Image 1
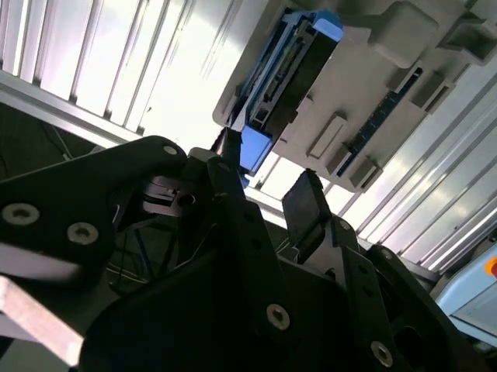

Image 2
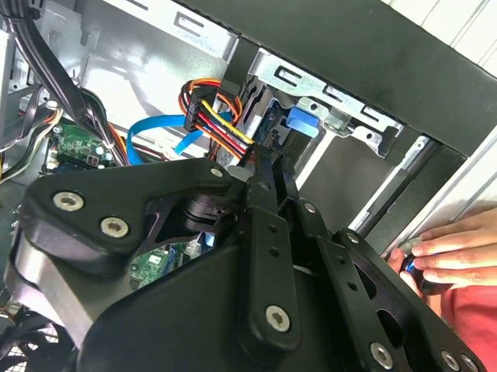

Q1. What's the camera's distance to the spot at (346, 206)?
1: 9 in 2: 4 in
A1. 1

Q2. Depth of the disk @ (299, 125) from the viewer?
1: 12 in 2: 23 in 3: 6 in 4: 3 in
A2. 3

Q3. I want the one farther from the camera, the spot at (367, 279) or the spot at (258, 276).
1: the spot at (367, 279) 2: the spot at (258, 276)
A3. 1

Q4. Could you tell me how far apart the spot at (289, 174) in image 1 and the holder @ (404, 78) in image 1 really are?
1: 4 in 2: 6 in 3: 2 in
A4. 2

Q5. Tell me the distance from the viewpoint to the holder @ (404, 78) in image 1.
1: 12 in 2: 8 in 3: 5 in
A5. 1

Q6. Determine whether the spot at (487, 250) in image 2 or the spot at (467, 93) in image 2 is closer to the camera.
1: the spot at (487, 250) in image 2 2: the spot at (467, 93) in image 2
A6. 2

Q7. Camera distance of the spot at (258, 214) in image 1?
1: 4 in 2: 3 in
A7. 1

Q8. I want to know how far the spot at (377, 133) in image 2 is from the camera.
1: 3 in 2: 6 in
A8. 2

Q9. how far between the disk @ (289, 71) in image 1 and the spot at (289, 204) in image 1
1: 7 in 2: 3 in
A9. 2

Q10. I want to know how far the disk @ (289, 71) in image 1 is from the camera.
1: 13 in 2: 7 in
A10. 2

